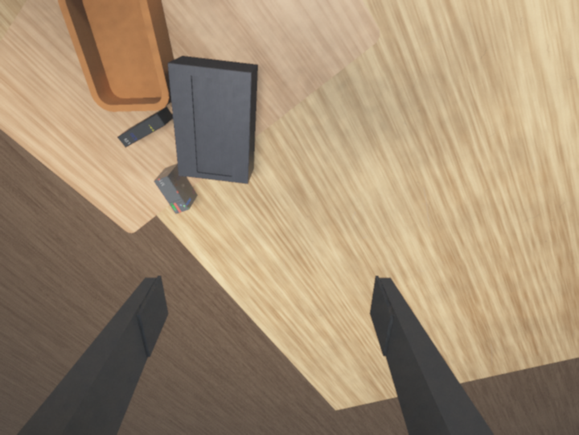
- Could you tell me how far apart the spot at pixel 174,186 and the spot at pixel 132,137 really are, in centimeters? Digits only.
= 7.3
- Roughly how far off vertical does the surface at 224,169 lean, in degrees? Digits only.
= 90
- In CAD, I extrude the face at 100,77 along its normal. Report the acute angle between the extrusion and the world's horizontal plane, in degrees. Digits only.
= 0
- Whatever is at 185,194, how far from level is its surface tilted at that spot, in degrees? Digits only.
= 89
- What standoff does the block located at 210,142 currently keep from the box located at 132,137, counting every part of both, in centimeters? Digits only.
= 1.5
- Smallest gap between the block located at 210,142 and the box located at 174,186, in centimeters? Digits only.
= 1.7
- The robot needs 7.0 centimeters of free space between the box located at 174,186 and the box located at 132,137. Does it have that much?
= no
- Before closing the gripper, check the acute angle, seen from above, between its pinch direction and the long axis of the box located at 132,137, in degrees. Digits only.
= 28
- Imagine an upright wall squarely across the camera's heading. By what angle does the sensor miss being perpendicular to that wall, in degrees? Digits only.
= 34
